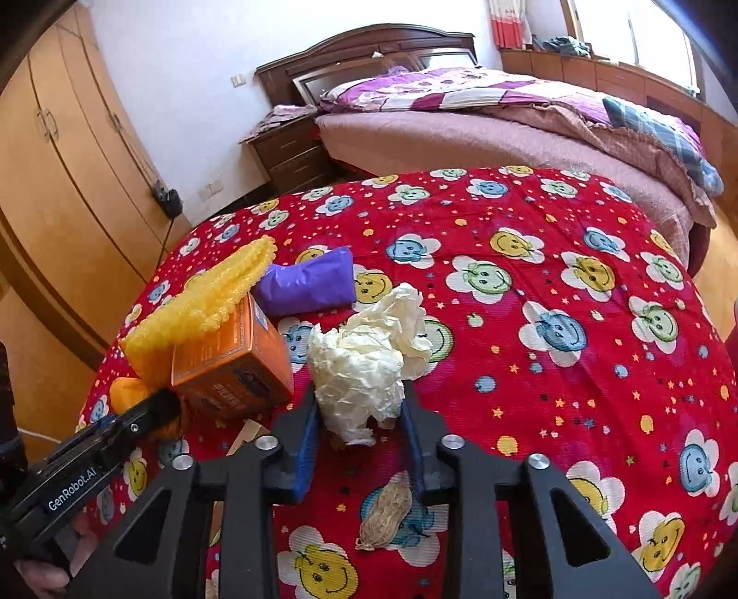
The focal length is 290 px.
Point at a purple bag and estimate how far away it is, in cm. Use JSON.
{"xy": [308, 281], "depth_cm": 16.8}
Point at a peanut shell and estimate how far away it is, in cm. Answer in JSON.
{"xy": [385, 515], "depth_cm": 8.7}
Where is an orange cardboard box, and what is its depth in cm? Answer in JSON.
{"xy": [235, 363], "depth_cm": 11.3}
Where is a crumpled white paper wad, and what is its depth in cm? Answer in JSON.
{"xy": [364, 363], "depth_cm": 9.9}
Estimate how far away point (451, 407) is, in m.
0.115
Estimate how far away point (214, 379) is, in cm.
11.4
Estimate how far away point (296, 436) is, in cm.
8.3
